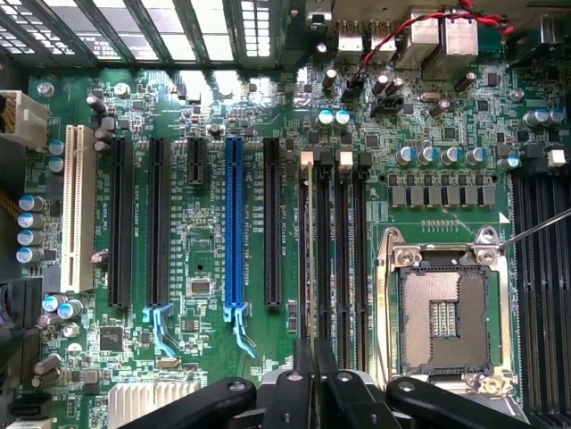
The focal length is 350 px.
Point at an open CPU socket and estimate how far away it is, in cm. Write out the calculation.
Pixel: (445, 308)
Opposite edges: (376, 317), (509, 317)
Apparent size = 509 - 376 = 133 px
Actual size ≈ 7.7 cm
Distance = focal length * actual size / apparent size = 350 * 7.7 / 133 = 20.3 cm
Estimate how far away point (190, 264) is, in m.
0.19
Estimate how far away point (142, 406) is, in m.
0.18
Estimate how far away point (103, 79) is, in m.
0.20
